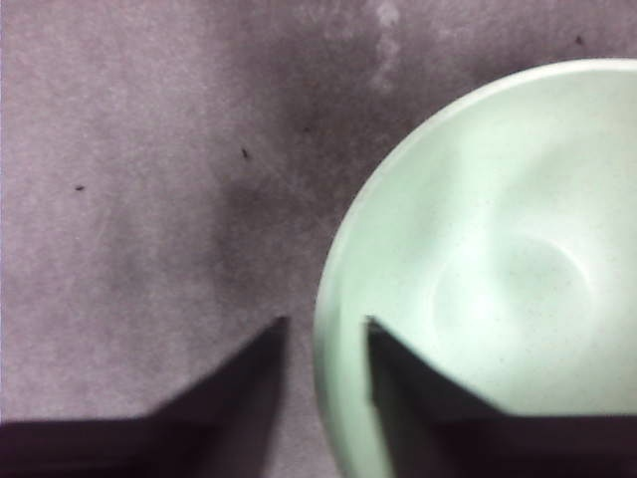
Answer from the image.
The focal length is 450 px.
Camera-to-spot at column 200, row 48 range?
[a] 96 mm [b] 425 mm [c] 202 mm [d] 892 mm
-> [c]
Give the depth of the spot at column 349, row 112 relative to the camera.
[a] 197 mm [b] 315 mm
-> [a]
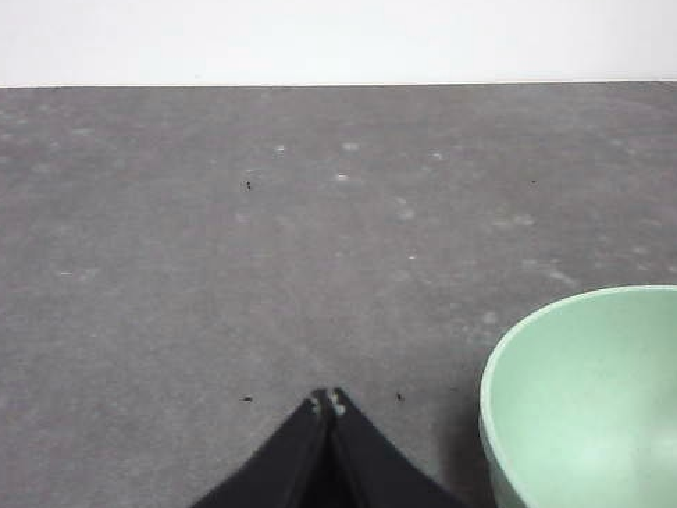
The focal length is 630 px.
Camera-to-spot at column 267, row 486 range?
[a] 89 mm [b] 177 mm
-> [a]
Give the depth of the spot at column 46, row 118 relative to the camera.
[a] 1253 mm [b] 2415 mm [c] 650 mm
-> [c]
